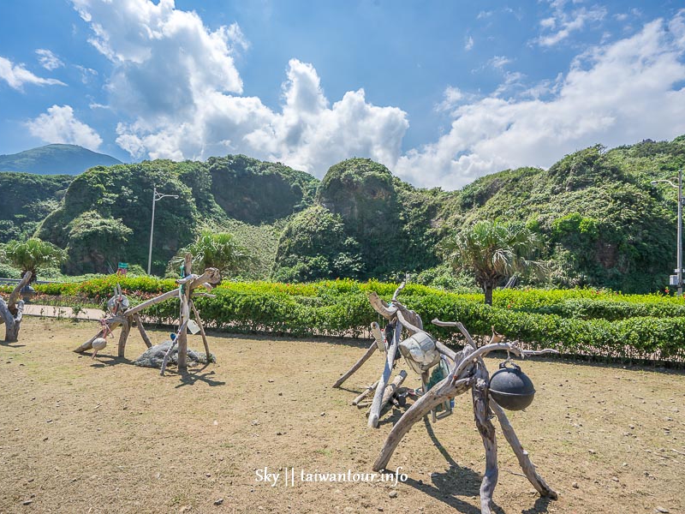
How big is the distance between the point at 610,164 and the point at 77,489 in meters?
38.0

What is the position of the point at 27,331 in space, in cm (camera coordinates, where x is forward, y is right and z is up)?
(1069, -936, -223)

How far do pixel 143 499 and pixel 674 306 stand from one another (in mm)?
15037

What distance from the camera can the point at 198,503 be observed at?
3134 millimetres

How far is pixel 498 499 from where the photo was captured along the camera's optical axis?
3386mm

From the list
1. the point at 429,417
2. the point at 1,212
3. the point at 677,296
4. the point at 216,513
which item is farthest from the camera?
the point at 1,212

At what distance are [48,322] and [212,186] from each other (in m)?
65.2

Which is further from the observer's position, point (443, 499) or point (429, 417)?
point (429, 417)

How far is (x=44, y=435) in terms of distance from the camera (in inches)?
166

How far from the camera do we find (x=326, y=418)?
5077 mm

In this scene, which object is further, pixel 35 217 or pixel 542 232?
pixel 35 217

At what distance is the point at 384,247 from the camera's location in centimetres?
4757

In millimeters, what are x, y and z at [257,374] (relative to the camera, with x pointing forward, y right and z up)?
(7169, -1673, -2299)

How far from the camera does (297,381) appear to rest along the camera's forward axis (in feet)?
22.3

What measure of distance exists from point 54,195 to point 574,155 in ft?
269

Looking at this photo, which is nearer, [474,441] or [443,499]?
[443,499]

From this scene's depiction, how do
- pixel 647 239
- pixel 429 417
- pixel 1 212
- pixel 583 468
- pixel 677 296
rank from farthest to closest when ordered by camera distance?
1. pixel 1 212
2. pixel 647 239
3. pixel 677 296
4. pixel 429 417
5. pixel 583 468

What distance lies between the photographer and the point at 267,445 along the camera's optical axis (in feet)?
13.8

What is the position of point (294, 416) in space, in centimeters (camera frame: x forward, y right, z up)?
(510, -68, -221)

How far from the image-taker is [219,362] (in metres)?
8.00

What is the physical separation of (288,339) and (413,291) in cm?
590

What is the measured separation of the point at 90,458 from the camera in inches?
148

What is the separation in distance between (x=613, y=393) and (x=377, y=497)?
5595mm
